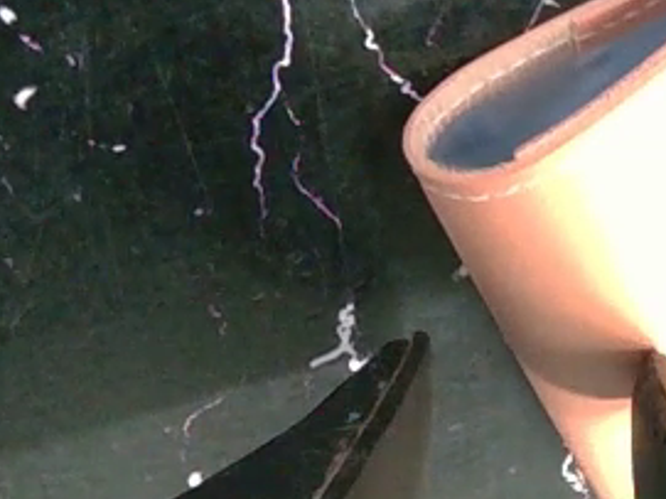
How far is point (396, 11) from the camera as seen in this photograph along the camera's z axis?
4.60 inches

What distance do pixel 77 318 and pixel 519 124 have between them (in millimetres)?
57

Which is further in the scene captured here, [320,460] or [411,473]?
[411,473]

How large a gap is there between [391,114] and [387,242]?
0.069 feet

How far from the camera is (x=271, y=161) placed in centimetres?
12.6

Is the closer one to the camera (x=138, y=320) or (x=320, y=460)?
(x=320, y=460)

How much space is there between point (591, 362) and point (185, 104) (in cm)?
6.2

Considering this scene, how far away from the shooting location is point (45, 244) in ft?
0.40

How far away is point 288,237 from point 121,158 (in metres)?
0.03

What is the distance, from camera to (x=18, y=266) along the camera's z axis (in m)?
0.12

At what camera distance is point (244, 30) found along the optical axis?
4.43 inches

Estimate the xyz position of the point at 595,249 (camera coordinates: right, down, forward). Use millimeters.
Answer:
(31, 0, 122)

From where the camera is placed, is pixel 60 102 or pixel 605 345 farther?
pixel 605 345

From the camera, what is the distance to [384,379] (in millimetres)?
124

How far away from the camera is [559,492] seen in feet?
0.69

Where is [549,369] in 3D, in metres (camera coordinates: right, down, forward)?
(0.030, 0.016, 0.143)

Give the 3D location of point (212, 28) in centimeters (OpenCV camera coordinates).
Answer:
(-1.2, -2.2, 11.1)

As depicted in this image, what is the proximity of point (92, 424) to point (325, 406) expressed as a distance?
0.139ft

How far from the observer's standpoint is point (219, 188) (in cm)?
12.6

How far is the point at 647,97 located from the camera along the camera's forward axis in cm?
11.2
